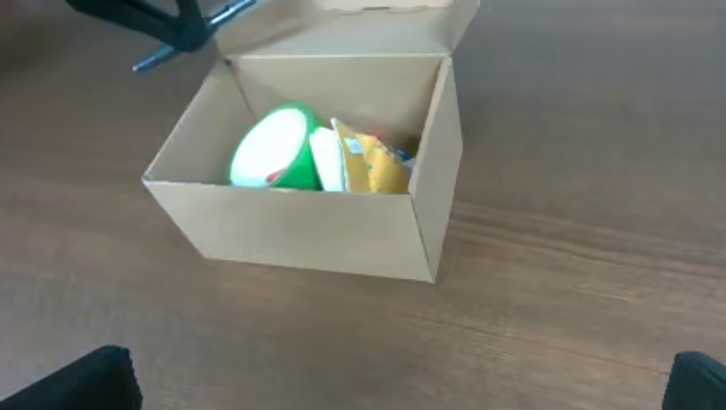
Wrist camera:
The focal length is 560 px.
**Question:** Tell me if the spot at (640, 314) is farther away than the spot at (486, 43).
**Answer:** no

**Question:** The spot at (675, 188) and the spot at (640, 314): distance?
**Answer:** 11.2 centimetres

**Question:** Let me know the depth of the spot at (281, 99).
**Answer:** 48.4 centimetres

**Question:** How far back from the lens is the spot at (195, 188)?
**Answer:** 38.2 centimetres

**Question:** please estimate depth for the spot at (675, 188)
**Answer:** 40.3 centimetres

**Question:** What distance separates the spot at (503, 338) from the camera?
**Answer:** 36.4 centimetres

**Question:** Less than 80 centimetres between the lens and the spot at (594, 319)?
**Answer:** yes

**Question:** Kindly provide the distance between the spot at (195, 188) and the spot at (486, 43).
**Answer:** 33.9 centimetres

